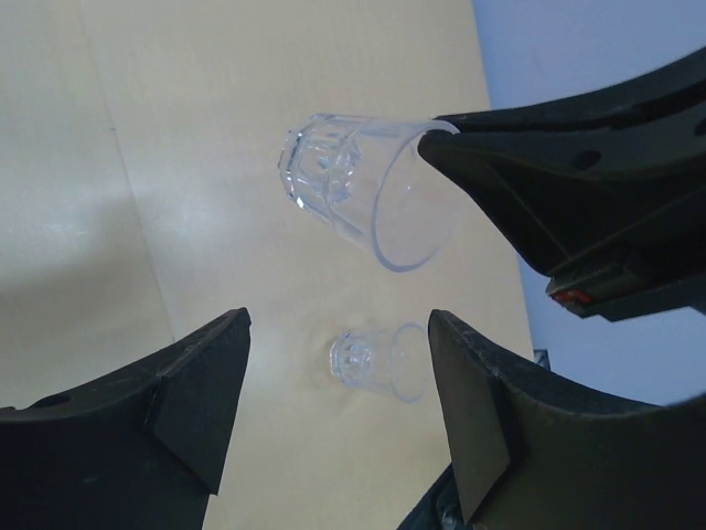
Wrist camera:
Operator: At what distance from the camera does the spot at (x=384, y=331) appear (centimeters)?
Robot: approximately 43.5 centimeters
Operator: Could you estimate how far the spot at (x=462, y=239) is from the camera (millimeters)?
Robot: approximately 580 millimeters
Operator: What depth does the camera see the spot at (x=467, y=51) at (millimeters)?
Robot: approximately 638 millimeters
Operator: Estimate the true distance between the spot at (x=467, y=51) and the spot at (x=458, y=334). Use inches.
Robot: approximately 25.2 inches
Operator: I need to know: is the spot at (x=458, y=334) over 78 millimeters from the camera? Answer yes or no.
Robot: yes
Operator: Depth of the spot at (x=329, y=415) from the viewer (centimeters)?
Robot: approximately 36.9 centimeters
